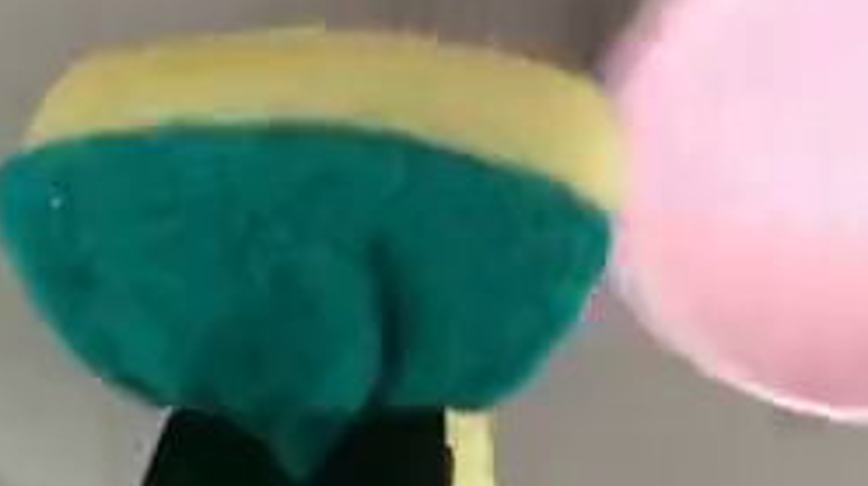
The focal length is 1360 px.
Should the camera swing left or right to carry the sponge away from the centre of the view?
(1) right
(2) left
1
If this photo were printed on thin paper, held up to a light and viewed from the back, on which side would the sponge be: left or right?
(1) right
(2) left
1
